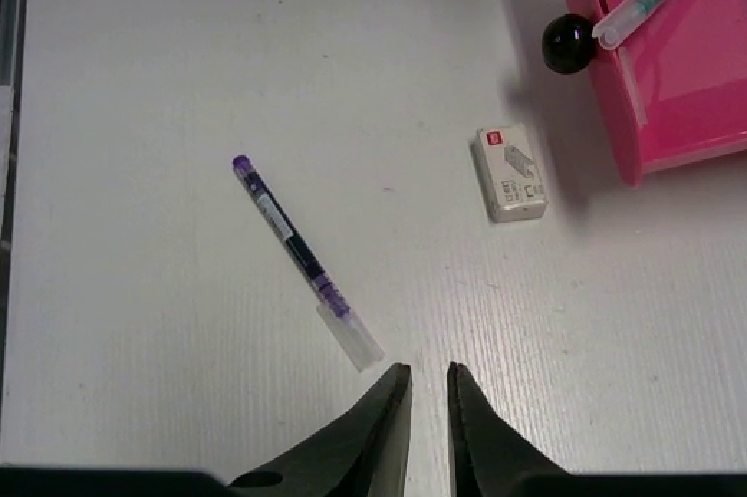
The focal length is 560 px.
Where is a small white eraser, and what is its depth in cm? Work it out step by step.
Pixel: (512, 181)
Opposite edges: (500, 128), (520, 219)
Span in pixels = √((520 - 500)² + (219 - 128)²) = 93 px
True span ≈ 5.6 cm
Distance = focal length × true span / span in pixels = 560 × 5.6 / 93 = 33.7 cm
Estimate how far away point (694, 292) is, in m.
0.337
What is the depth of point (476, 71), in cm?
35.9
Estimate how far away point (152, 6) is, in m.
0.343
